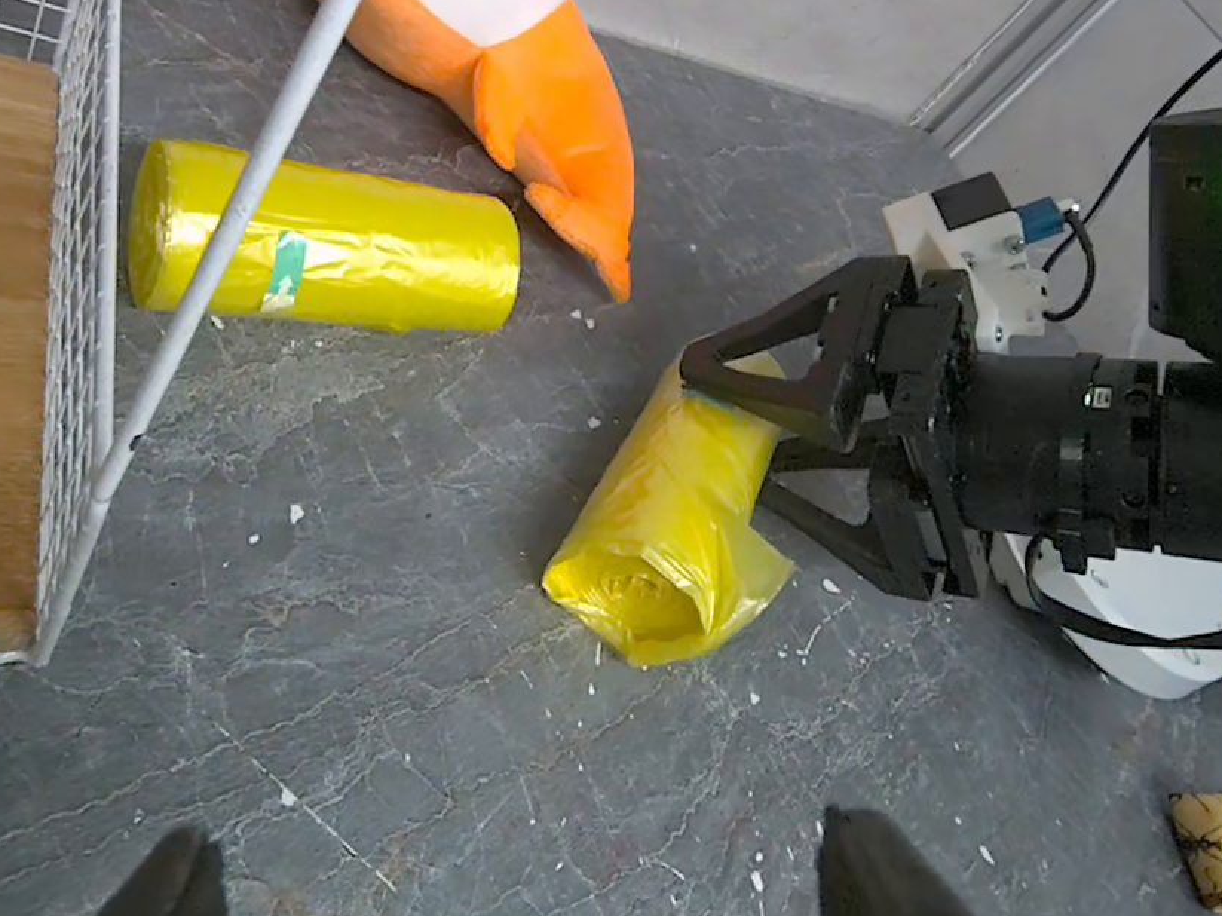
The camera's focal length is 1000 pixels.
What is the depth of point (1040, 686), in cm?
45.5
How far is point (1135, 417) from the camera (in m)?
0.294
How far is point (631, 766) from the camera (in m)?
0.318
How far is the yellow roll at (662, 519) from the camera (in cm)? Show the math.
Physical span ≈ 6.8 cm
Edges: (598, 480), (780, 590)
Span in the image = √((780 − 598)² + (590 − 480)²) = 213 px
Distance from the camera = focal length × physical span ÷ span in the image = 1000 × 6.8 ÷ 213 = 31.9 cm
